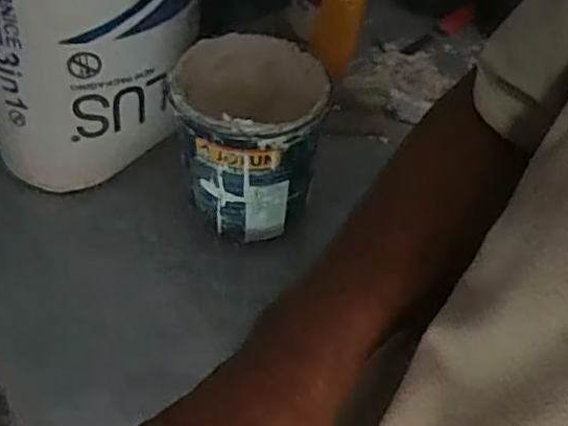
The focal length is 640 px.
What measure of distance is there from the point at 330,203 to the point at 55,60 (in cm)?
35.6

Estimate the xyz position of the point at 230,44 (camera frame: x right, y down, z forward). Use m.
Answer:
(-0.054, -0.170, 0.642)

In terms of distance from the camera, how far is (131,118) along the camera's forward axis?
27.22 inches

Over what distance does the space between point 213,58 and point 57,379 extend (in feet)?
1.11

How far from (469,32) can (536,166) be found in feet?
2.76

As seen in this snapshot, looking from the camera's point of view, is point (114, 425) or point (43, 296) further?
point (43, 296)

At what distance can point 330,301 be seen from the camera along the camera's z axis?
301 millimetres

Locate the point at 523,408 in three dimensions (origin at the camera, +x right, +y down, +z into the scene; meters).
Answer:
(0.078, 0.063, 0.207)

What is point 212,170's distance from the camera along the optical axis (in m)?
0.63

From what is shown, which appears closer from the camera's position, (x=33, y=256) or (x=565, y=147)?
(x=565, y=147)

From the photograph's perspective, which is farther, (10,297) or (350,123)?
(350,123)

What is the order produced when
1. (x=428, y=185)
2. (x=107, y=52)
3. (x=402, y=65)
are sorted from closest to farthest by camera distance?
1. (x=428, y=185)
2. (x=107, y=52)
3. (x=402, y=65)

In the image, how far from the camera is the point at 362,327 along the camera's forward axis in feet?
0.95

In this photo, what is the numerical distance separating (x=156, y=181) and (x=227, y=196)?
0.13 m

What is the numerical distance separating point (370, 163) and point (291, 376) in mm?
577

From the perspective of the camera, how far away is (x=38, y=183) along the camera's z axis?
2.367ft

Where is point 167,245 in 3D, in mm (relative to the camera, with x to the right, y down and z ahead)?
(-128, 36, 704)

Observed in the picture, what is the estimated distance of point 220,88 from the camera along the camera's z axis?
679mm

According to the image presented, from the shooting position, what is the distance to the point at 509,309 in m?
0.22

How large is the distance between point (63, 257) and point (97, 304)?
0.07 metres

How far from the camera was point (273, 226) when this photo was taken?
2.219 feet

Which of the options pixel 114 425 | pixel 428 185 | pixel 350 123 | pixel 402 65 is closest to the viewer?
pixel 428 185

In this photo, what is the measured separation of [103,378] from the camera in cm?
58.0
